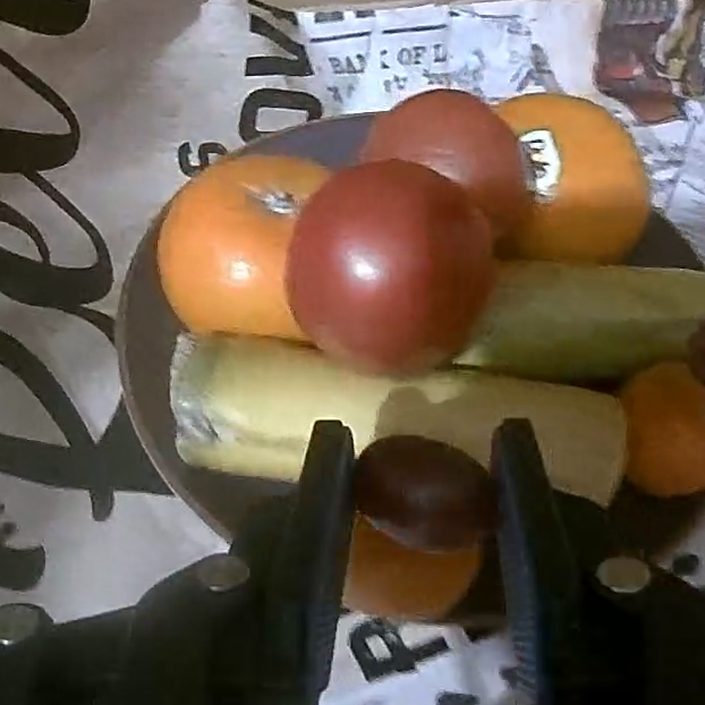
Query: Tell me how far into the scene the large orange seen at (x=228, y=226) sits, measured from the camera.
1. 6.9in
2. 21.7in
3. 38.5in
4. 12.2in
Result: 1
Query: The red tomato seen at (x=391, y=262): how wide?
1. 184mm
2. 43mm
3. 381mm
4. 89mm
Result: 2
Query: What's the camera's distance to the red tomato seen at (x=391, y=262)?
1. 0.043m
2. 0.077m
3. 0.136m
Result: 3
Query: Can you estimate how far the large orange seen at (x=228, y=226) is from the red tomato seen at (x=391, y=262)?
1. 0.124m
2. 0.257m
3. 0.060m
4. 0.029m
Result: 3
